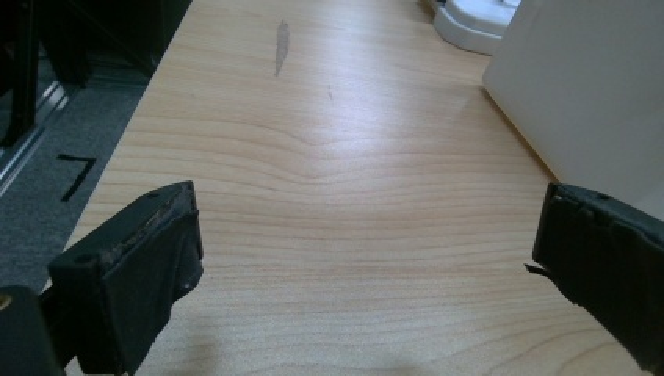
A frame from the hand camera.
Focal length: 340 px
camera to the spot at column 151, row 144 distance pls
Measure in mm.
The depth is 179 mm.

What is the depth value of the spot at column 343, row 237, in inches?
Roughly 6.4 in from the viewpoint.

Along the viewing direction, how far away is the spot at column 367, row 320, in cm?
Somewhere near 13.7 cm.

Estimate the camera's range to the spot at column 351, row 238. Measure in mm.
Its depth is about 164 mm.

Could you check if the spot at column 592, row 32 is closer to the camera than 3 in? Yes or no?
No

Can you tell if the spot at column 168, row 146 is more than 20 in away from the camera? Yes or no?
No

